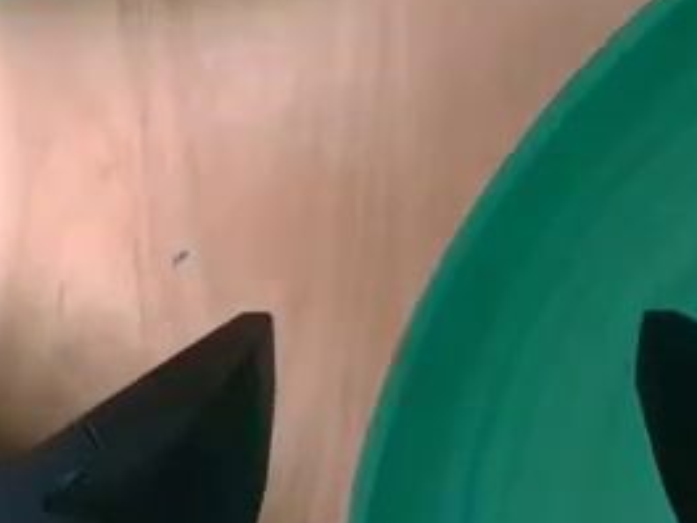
Q1. Estimate the distance that separates the spot at (x=249, y=85) and the spot at (x=550, y=328). In centimetres, please. Number only.
A1. 6.7

Q2. Which one is less deep in the scene, the spot at (x=545, y=476) or the spot at (x=663, y=85)?
A2. spot at (x=663, y=85)

Q3. I want to know how far the spot at (x=671, y=276) is from the camera. In centimetres, please. Number only.
A3. 14.4

